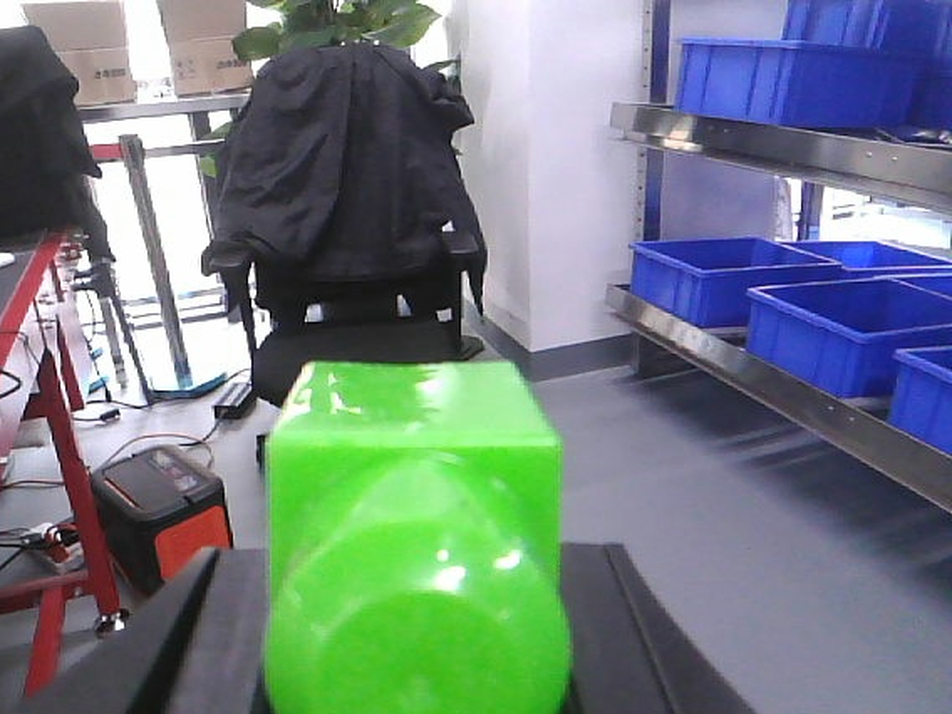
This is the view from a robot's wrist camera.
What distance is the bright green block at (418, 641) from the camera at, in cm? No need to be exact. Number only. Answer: 8
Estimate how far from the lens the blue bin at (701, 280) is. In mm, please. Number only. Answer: 2117
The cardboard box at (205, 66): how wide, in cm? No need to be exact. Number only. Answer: 22
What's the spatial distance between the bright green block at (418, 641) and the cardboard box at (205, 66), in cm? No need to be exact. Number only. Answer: 286
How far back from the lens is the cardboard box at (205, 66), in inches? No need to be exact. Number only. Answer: 106
